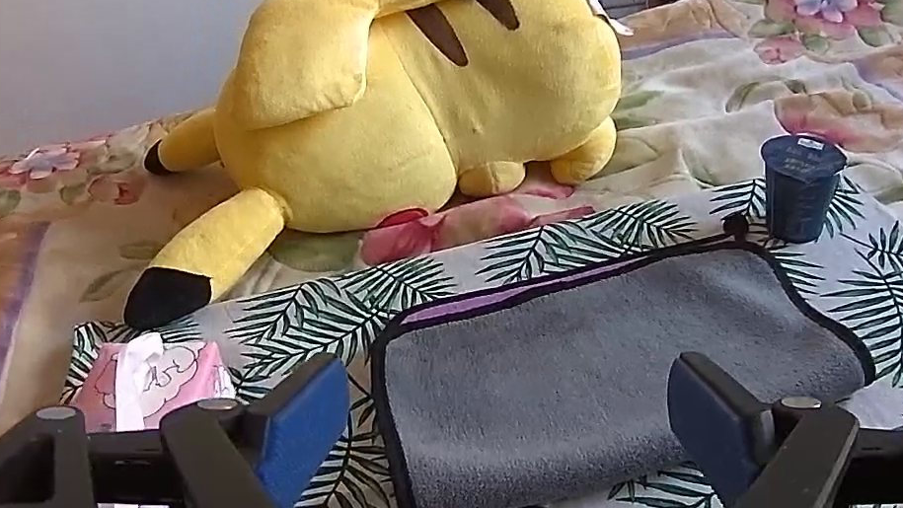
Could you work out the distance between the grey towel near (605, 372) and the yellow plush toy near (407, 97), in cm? My estimate is 30.3cm.
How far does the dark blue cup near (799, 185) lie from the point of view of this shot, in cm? 51.3cm from the camera.
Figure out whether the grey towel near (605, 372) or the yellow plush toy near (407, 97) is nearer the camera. It looks like the grey towel is nearer.
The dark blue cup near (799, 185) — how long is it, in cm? Around 8.4cm long.
